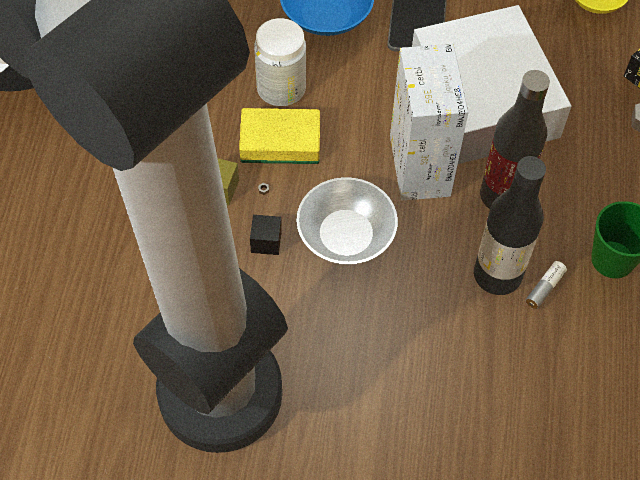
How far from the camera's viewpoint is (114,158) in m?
0.789

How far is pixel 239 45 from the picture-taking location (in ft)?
2.587

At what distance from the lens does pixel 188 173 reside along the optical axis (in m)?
0.854

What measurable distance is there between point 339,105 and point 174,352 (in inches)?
20.83

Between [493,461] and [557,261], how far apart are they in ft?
0.867

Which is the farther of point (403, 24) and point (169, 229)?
point (403, 24)

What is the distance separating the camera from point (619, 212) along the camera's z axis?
1.342 m

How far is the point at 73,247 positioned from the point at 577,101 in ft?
2.257

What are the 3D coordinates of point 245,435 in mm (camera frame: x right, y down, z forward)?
(-81, 214, 1223)

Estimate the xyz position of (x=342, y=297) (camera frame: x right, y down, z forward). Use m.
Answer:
(0.027, 0.069, 1.346)

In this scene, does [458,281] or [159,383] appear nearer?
[159,383]

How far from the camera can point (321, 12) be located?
5.138 ft

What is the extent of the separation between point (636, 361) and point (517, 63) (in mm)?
409

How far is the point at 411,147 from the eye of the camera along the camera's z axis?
1.314 meters

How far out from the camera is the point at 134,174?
846 millimetres

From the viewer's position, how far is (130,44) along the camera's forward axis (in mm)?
739

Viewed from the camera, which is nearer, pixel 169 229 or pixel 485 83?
pixel 169 229

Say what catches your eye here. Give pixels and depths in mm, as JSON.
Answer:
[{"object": "bottle", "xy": [511, 231], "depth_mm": 1227}, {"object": "box", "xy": [427, 121], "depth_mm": 1272}]
